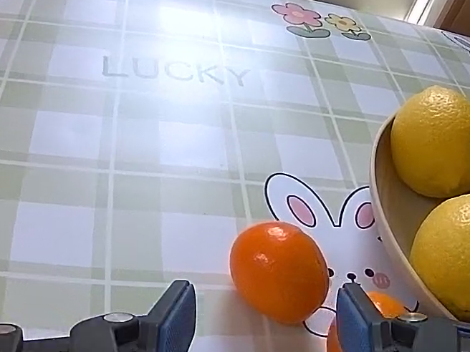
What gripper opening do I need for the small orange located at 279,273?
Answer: 4.2 centimeters.
